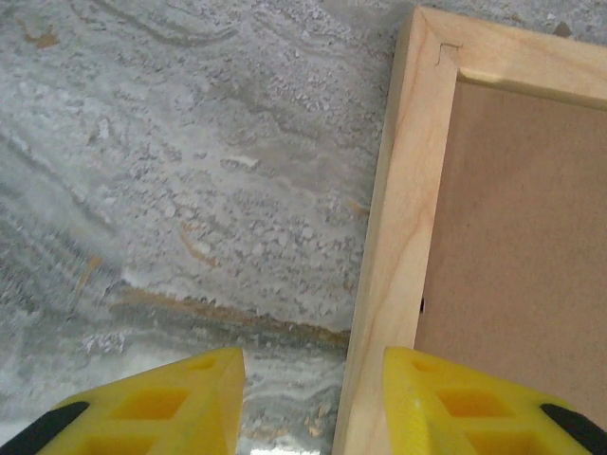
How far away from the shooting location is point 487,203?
4.63 inches

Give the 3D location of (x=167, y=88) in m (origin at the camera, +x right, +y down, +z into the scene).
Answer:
(-0.042, -0.042, 0.110)

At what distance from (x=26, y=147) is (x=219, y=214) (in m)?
0.059

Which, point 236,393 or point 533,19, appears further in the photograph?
point 533,19

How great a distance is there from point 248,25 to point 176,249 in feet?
0.234

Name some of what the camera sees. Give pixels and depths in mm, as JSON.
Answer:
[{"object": "rail", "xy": [398, 218], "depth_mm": 107}]

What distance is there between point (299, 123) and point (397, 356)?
7.2cm

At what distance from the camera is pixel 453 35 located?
10.7 cm

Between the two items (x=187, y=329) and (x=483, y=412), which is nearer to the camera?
(x=483, y=412)

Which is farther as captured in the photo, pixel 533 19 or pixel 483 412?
pixel 533 19

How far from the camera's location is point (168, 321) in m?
0.112

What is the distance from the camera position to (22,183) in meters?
0.107

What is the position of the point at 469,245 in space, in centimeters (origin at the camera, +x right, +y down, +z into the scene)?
(5.1, 0.5, 11.8)

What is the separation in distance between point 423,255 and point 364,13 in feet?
0.252

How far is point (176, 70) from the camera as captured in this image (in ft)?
0.361

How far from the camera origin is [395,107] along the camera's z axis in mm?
108

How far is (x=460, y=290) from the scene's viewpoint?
11.8 cm

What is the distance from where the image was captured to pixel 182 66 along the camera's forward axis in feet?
0.362
